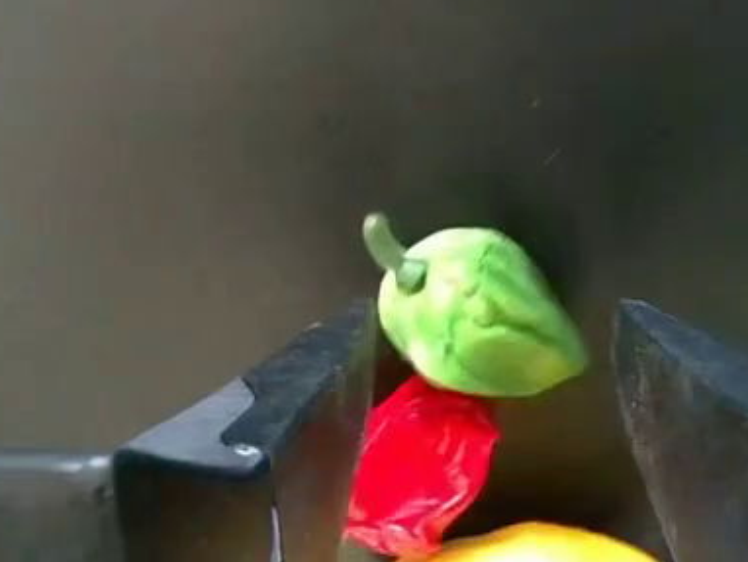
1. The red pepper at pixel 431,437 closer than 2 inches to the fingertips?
yep
